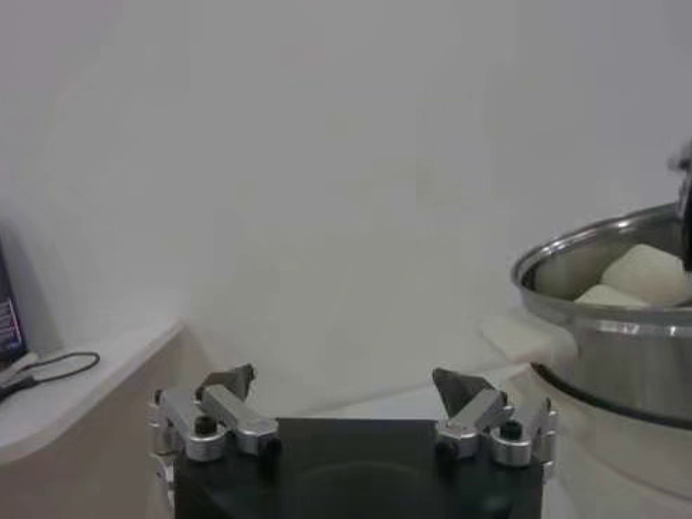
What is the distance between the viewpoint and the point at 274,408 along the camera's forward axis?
75.4 centimetres

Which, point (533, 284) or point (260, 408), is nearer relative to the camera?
point (533, 284)

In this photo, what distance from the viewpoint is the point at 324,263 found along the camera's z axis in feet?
2.325

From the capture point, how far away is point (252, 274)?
719 millimetres

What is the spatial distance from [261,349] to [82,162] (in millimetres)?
406

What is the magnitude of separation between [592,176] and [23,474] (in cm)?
106.3

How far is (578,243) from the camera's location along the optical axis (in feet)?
1.552

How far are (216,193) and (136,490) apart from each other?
0.546 m

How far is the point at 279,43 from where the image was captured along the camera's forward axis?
25.95 inches

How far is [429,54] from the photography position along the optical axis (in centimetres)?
64.6

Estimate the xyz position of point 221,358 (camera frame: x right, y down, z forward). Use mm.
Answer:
(-203, 162, 747)

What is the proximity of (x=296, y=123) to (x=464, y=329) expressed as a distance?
0.396 m

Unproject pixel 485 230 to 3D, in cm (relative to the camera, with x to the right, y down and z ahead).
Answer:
(20.2, -4.2, 68.3)

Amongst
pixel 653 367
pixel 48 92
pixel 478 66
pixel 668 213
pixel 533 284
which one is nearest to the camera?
pixel 653 367

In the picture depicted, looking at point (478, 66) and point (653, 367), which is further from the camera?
point (478, 66)

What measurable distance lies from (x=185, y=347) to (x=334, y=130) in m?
0.419

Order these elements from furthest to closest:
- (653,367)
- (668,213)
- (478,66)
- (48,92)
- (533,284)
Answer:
(48,92)
(478,66)
(668,213)
(533,284)
(653,367)

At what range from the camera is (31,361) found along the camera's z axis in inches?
25.27

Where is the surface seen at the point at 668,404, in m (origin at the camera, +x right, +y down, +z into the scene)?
(0.188, 0.084, 0.275)

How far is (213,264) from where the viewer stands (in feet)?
2.365

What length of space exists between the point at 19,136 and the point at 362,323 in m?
0.617

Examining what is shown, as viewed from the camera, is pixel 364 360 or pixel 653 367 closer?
pixel 653 367

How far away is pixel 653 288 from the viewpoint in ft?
1.394
